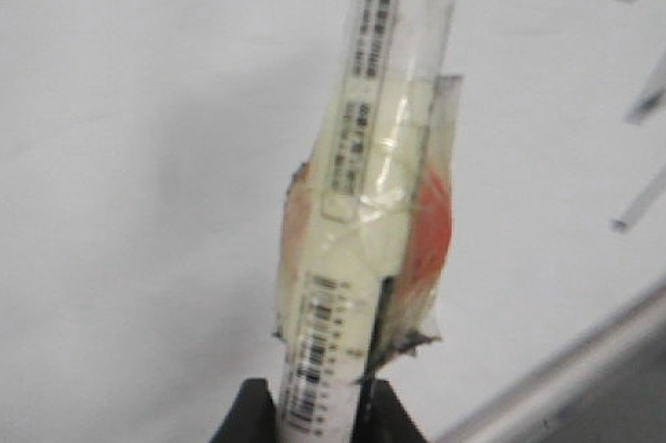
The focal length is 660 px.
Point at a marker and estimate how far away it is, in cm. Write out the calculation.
Position in the image: (351, 212)
Endpoints: (284, 242), (400, 273)
Span in the image = √((400 − 284)² + (273 − 242)²) = 120 px
Physical span ≈ 1.7 cm
Distance from the camera = focal length × physical span ÷ span in the image = 660 × 1.7 ÷ 120 = 9.3 cm
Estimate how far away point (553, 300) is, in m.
0.25
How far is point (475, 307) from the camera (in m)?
0.23
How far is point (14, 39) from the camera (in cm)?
14.8
